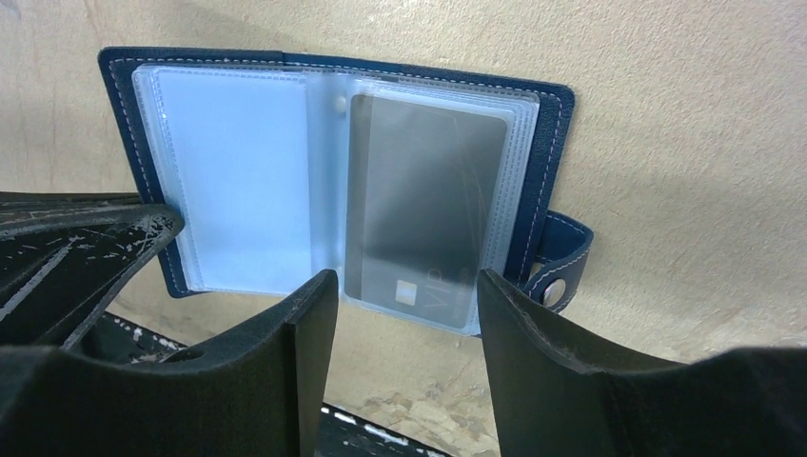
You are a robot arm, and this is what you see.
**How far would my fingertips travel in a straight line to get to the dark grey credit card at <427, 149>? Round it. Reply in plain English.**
From the end effector fingertips to the dark grey credit card at <427, 149> it is 0.05 metres.

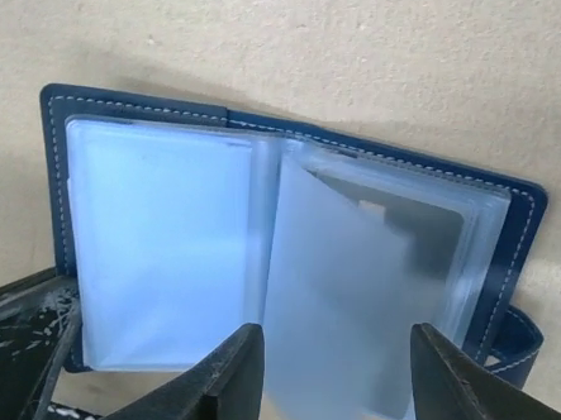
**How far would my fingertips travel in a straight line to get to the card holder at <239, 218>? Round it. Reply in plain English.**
From the end effector fingertips to the card holder at <239, 218> it is 0.06 metres.

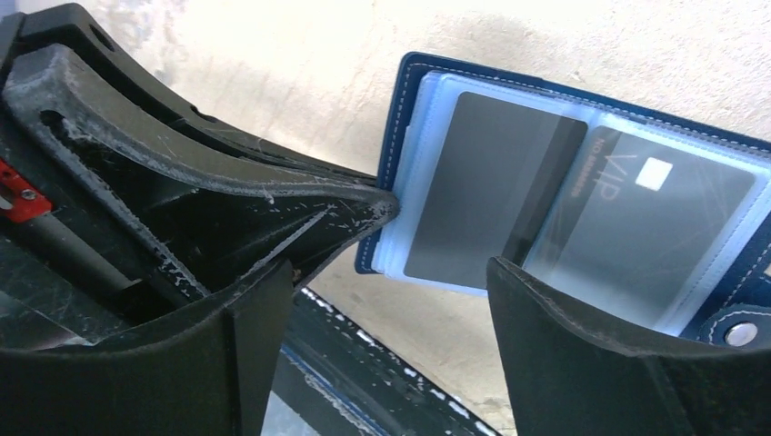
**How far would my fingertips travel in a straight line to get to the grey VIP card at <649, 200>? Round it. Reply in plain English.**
From the end effector fingertips to the grey VIP card at <649, 200> it is 0.10 metres.

